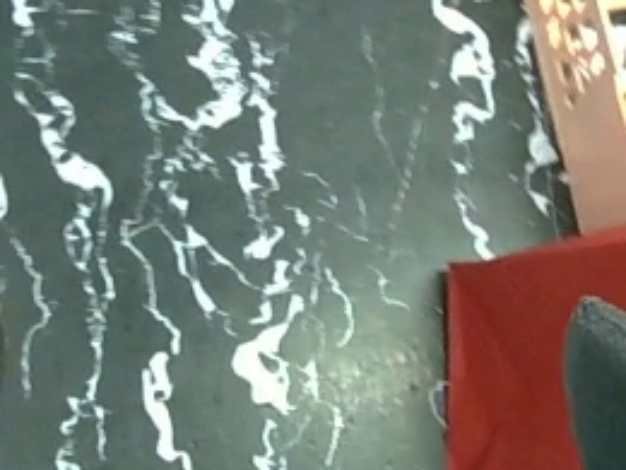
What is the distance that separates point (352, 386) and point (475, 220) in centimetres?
10.8

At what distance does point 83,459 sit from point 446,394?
18.1cm

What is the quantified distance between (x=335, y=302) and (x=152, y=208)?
0.107m

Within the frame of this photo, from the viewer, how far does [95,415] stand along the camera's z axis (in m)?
0.467

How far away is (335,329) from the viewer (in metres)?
0.481

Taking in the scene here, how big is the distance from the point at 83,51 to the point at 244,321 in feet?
0.570

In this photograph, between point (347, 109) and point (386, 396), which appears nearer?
point (386, 396)

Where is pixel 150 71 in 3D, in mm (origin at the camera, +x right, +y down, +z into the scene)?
(-89, -90, 511)

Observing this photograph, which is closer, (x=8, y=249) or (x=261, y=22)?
(x=8, y=249)

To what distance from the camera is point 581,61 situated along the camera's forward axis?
1.523 feet

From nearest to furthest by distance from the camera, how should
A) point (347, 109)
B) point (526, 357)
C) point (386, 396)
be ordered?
point (526, 357), point (386, 396), point (347, 109)

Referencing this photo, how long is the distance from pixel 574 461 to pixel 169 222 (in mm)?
246

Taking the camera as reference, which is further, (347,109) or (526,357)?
(347,109)

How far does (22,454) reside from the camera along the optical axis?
0.461m

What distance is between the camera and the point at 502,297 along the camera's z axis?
0.393m

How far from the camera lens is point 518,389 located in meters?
0.384

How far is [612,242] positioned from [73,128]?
1.017 ft

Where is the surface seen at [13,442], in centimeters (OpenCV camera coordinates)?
(-14.7, 10.1, 46.2)

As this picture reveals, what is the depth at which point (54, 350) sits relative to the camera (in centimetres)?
47.4

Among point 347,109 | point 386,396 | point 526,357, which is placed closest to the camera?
point 526,357

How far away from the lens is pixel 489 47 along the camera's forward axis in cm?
52.1

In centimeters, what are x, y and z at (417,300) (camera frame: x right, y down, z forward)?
(5.3, 3.3, 48.6)

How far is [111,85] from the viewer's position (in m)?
0.508
